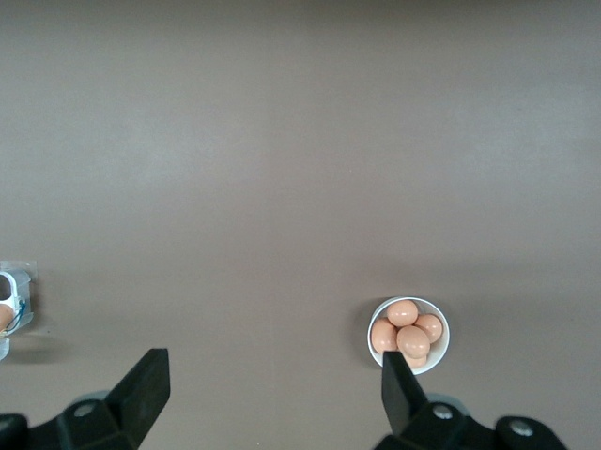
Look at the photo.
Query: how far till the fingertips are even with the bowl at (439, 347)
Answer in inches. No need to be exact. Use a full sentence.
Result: The along-axis distance from the fingertips to the bowl at (439, 347) works out to 14 inches.
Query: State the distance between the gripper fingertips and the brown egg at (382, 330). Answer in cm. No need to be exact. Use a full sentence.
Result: The distance from the fingertips to the brown egg at (382, 330) is 40 centimeters.
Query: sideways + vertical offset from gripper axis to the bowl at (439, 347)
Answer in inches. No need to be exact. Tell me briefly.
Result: Go 8 inches to the right and 6 inches down.
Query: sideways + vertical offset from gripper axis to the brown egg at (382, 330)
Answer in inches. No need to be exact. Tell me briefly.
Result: Move 5 inches to the right and 5 inches down.
